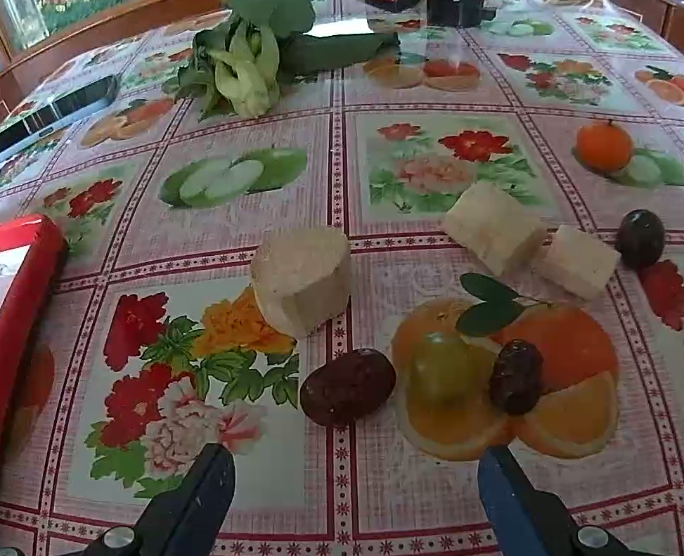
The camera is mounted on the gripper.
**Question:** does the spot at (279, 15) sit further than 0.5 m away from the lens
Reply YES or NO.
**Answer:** NO

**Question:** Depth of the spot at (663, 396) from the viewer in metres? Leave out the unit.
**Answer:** 0.128

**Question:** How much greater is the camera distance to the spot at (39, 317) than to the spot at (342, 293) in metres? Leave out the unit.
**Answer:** 0.032

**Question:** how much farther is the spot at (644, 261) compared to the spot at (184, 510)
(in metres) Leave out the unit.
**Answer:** 0.081

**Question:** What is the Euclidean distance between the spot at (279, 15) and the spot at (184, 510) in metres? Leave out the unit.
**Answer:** 0.372

